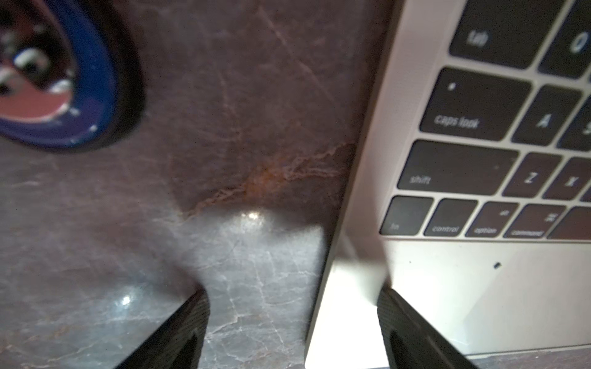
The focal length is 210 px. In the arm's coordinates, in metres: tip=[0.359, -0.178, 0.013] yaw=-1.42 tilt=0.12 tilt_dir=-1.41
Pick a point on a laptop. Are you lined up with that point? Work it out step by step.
Laptop: at (464, 224)
Going straight down, the gripper lands at: (292, 290)
Error right in the picture ≈ 0.067 m
Error up in the picture ≈ 0.037 m
Picture right, in the arm's axes = (cos(yaw), sin(yaw)) = (cos(-1.42), sin(-1.42)) = (0.150, -0.989)
Picture up, in the arm's axes = (-sin(yaw), cos(yaw)) = (0.989, 0.150)
Move = error right × picture right + error up × picture up = 0.067 × (0.150, -0.989) + 0.037 × (0.989, 0.150) = (0.047, -0.061) m
Target = tip + move = (0.359, -0.178) + (0.047, -0.061) = (0.406, -0.239) m
Length of the move = √(0.047² + (-0.061)²) = 0.077 m
Lined up (within 0.02 m)? 0.077 ≥ 0.02, so no
